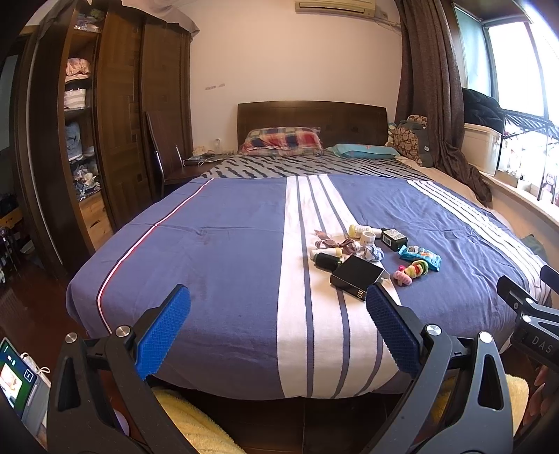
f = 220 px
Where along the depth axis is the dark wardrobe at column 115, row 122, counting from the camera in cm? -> 103.0 cm
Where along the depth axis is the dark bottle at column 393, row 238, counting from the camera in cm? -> 44.2 cm
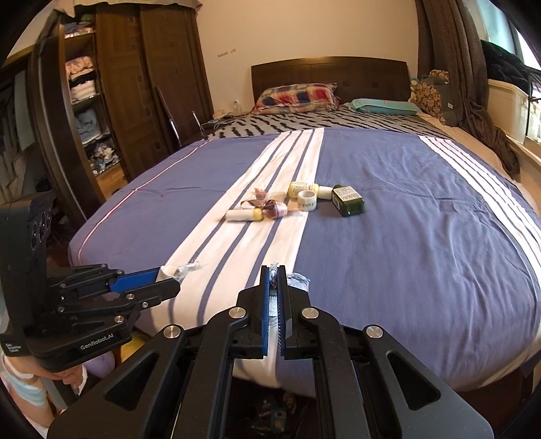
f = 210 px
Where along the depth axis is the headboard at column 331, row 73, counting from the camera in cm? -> 145.8 cm
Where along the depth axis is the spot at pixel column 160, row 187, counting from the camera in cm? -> 60.8 cm
